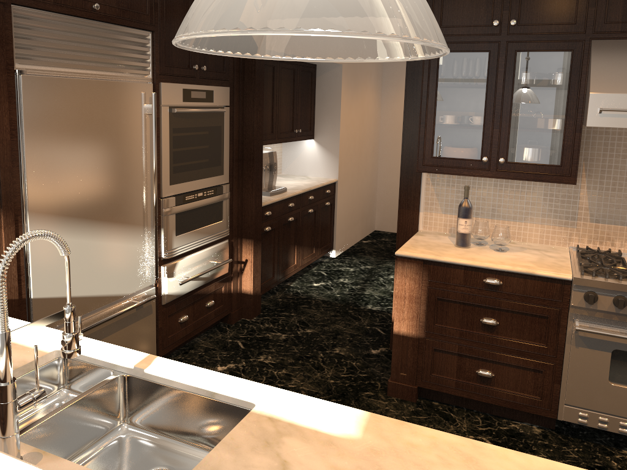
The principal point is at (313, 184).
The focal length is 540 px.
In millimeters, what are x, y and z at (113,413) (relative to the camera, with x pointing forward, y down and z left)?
(1703, 723, 630)

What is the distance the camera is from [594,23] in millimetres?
2887

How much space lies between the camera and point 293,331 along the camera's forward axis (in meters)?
4.16

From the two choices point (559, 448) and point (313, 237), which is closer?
point (559, 448)

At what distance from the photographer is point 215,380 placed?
5.35ft

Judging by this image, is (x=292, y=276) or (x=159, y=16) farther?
(x=292, y=276)

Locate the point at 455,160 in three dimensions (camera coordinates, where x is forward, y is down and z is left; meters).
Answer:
(3.27, -0.14, -0.86)

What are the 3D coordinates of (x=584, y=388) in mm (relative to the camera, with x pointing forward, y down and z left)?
(2832, 1071, -1419)

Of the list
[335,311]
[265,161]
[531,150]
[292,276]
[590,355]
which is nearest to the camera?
[590,355]

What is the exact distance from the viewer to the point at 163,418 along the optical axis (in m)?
1.68

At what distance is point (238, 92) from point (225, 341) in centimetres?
184

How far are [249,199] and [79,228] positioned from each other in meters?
1.62

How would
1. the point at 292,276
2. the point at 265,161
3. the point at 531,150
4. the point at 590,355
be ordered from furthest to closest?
1. the point at 292,276
2. the point at 265,161
3. the point at 531,150
4. the point at 590,355

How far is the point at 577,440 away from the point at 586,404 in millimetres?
225

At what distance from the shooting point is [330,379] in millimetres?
3454

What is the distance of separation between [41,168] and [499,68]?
8.15ft

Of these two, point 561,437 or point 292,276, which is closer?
point 561,437

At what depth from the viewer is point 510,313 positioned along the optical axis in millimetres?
2961

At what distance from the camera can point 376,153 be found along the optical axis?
734cm

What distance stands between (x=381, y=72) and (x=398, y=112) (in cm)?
58

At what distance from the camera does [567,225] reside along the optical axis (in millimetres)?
3338

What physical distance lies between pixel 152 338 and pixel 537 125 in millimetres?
2640

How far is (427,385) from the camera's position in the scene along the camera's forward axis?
10.5 feet
